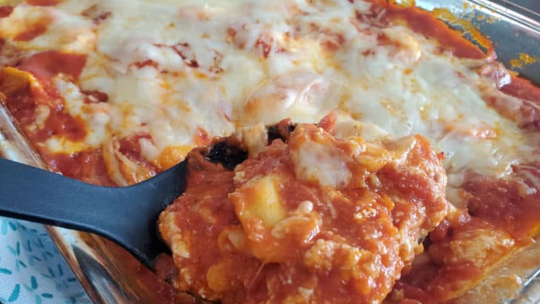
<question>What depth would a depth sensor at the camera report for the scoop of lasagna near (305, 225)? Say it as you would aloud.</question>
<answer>Thirty centimetres.</answer>
